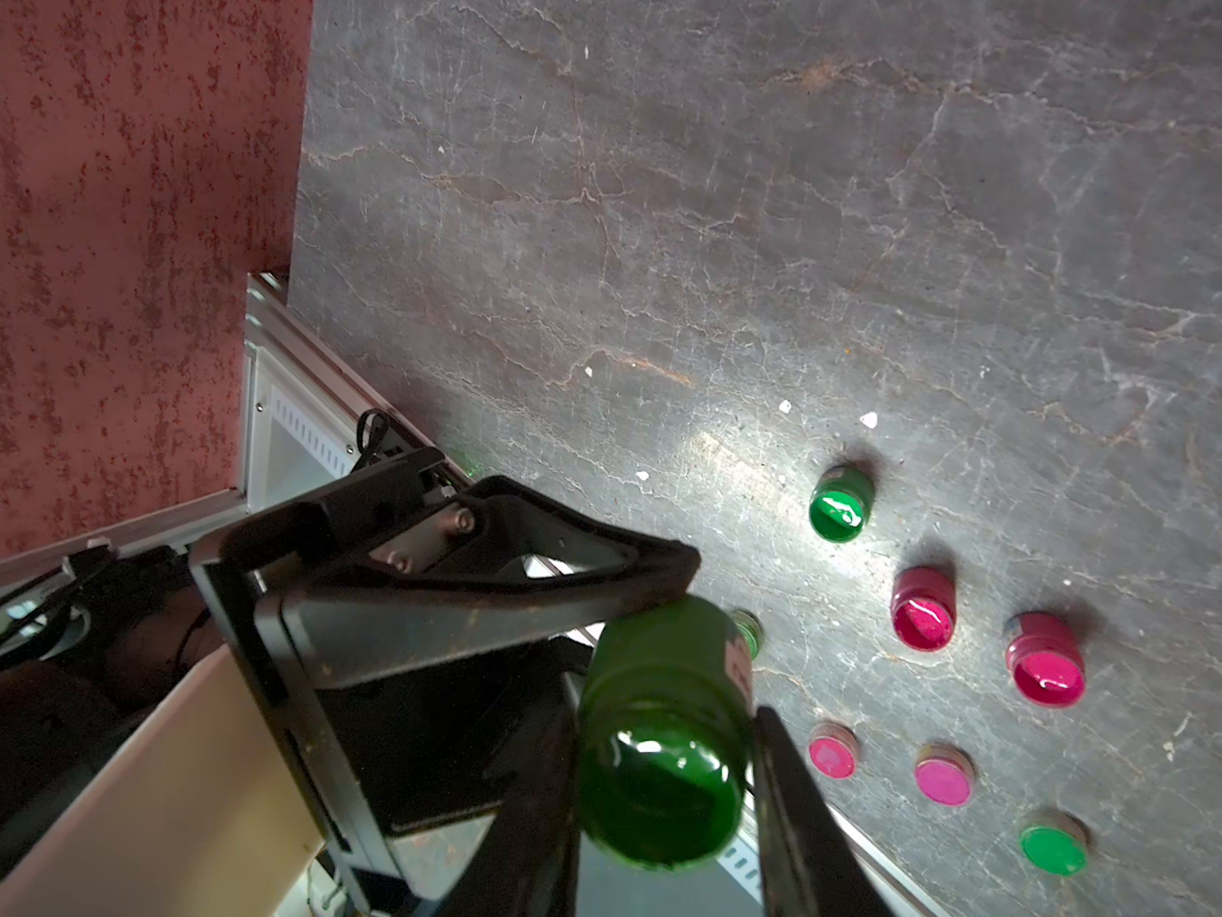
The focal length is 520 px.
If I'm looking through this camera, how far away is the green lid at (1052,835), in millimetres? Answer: Approx. 298 mm.
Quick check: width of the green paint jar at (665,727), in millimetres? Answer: Approx. 29 mm.
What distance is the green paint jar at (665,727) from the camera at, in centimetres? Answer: Approx. 8.2 cm.
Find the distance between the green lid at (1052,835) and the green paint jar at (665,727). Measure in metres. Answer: Approx. 0.353 m.
